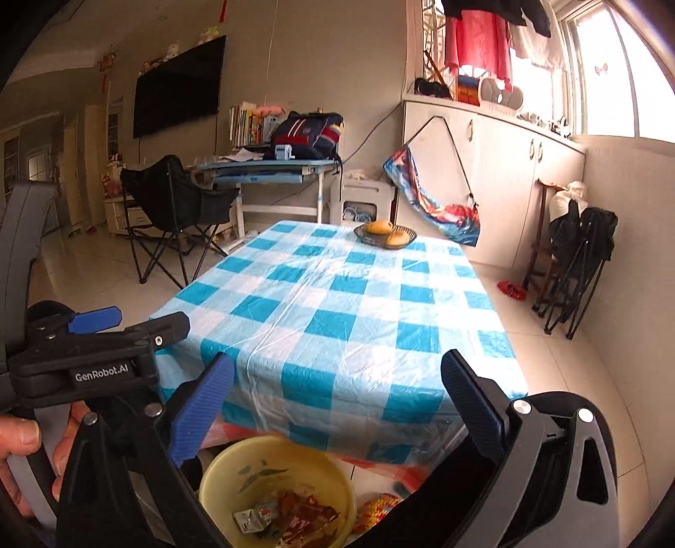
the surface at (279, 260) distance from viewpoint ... 19.4 inches.
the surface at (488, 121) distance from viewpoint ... 40.4 inches.
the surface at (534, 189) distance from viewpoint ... 43.9 inches.
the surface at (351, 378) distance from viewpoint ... 9.6 inches.
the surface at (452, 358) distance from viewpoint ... 4.2 inches.
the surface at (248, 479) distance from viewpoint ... 13.7 inches.
